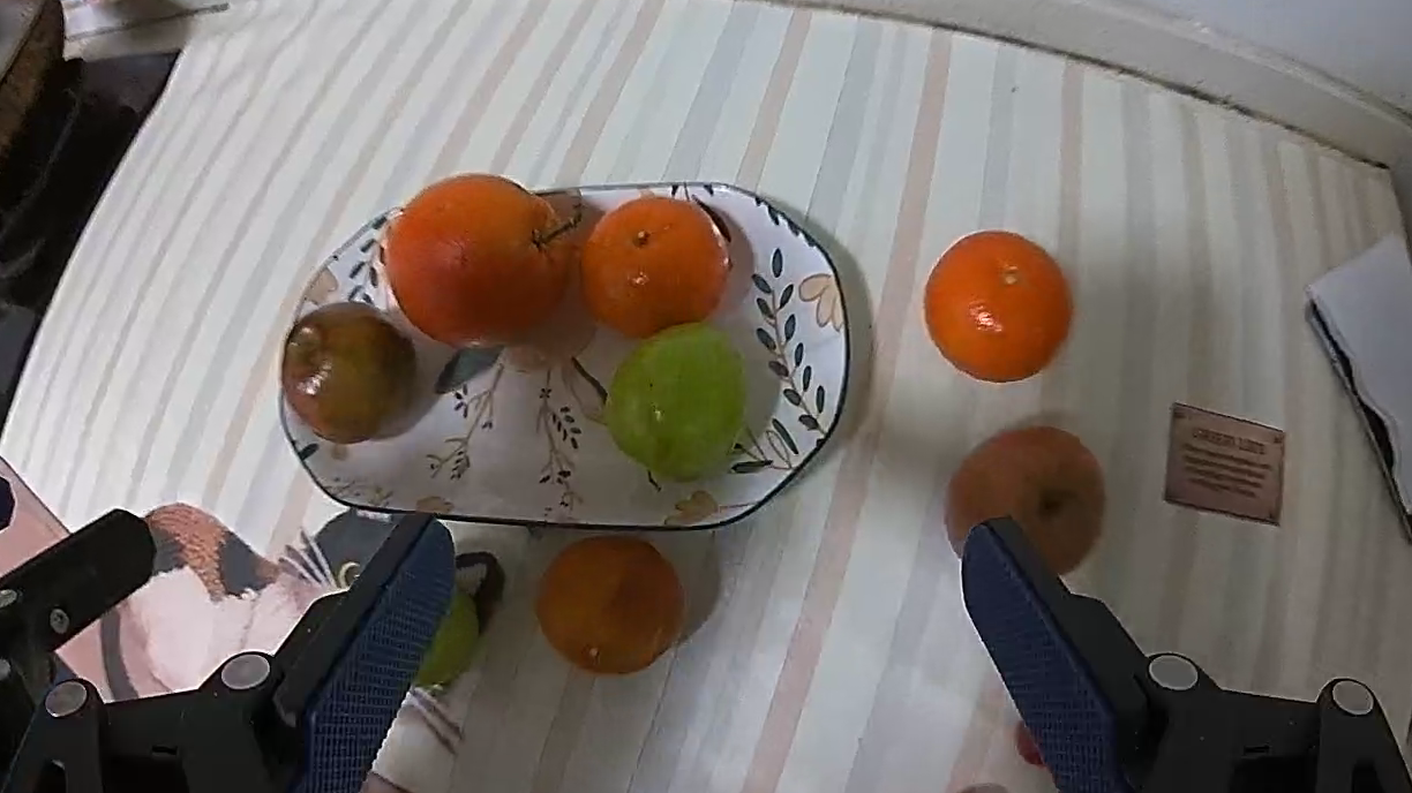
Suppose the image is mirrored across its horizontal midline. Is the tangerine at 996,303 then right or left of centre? right
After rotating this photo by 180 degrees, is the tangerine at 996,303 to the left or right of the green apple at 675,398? left
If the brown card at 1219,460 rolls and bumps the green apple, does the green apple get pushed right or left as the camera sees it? left
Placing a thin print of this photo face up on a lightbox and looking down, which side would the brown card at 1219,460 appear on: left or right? right
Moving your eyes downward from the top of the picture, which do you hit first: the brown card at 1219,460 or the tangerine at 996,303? the tangerine
